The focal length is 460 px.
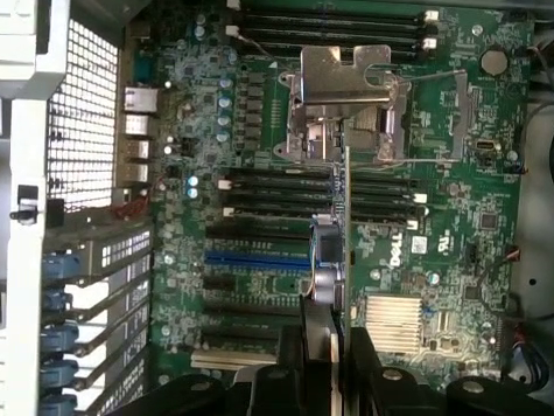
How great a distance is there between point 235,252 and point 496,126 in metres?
0.225

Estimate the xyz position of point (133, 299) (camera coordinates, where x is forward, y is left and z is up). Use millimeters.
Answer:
(337, 104, -66)

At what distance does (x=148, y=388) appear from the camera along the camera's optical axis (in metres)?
0.382

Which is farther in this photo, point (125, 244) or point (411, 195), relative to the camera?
point (411, 195)

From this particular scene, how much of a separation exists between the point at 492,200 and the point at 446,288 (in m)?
0.077

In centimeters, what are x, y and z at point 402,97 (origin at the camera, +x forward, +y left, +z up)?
(33.9, -9.4, 8.2)

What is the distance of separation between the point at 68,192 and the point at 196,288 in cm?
14.0

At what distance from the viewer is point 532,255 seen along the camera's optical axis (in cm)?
36.2

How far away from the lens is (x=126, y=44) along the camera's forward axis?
1.085ft

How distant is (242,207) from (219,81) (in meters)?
0.099

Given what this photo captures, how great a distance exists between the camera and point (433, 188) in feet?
1.156

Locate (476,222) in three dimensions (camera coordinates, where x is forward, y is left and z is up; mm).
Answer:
(353, -155, -11)

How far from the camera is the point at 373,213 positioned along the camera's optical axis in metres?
0.351

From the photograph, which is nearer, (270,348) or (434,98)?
(434,98)

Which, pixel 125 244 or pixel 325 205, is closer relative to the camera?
pixel 125 244

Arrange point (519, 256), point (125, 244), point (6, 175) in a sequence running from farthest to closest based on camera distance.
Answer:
point (6, 175)
point (519, 256)
point (125, 244)

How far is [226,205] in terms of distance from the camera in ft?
1.153

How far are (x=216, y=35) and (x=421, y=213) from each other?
20.8 centimetres

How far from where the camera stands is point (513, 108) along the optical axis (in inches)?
13.54

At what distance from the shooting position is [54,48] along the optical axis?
0.227 metres

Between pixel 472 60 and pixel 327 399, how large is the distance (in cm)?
30.3

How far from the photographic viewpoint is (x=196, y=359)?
0.363m

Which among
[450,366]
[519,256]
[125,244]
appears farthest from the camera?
[450,366]
